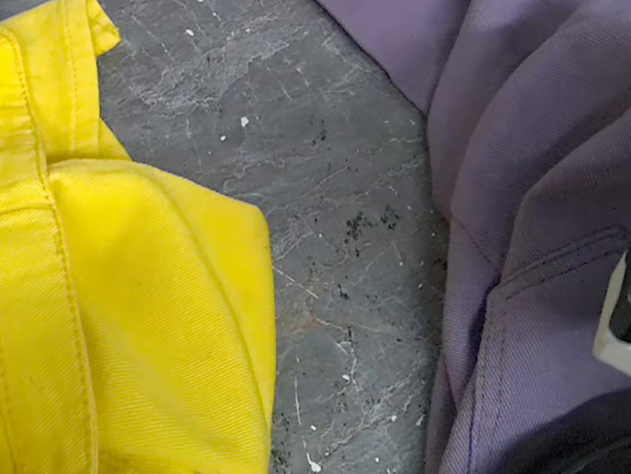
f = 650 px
In the comparison between the surface at column 20, row 165 and the surface at column 408, row 54, the closer to the camera is the surface at column 20, row 165.
The surface at column 21, row 3 has a depth from the camera of 36.9 centimeters.
Taking depth into account, the surface at column 59, row 235 and the surface at column 137, row 91 are 13.8 centimeters apart.
